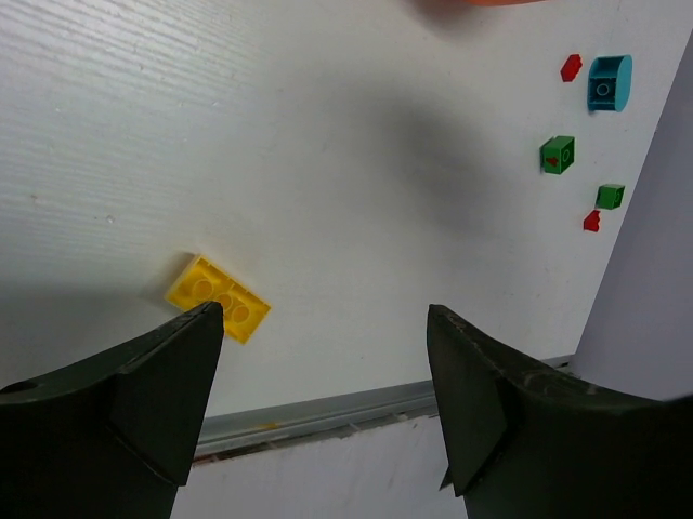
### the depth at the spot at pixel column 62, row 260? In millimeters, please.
215 millimeters or so.

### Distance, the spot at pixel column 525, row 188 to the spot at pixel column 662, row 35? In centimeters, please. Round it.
Roughly 36 centimeters in a straight line.

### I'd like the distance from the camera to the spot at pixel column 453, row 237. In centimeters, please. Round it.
Looks like 42 centimeters.

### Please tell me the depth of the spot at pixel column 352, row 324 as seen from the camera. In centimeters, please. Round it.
Depth: 37 centimeters.

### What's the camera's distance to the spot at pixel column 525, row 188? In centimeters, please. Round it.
It's roughly 48 centimeters from the lens.

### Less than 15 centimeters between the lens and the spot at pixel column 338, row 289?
No.

